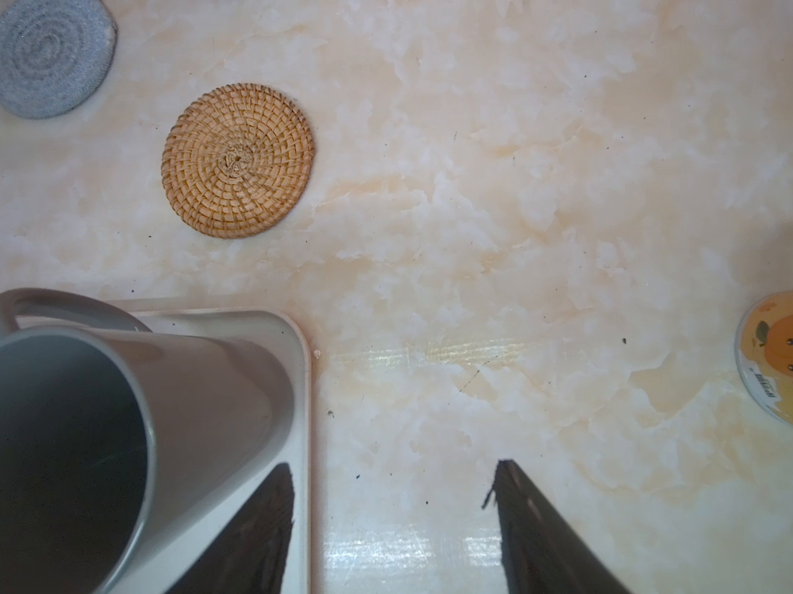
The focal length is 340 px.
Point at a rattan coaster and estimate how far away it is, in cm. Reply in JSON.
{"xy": [239, 149], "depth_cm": 23.7}
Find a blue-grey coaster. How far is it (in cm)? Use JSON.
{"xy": [48, 49], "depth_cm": 25.9}
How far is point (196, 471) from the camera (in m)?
0.11
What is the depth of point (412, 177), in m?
0.23
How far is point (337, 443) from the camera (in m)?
0.20
